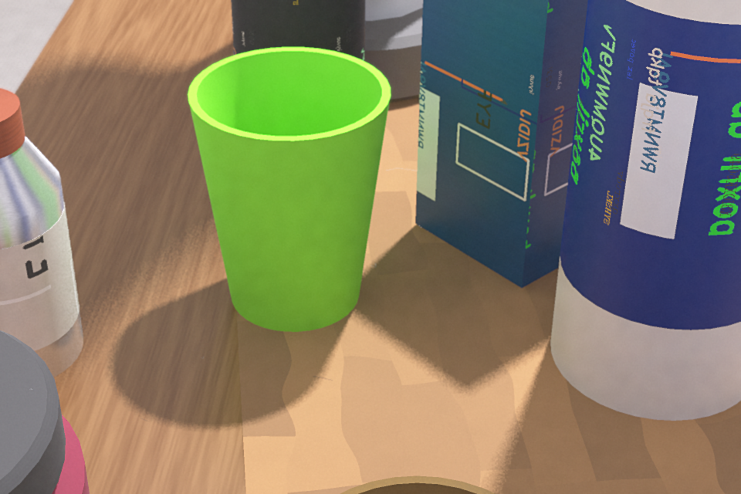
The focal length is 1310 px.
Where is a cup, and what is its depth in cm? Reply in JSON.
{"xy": [292, 184], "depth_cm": 45.0}
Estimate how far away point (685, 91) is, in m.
0.388
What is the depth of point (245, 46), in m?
0.569
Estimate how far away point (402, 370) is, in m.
0.479
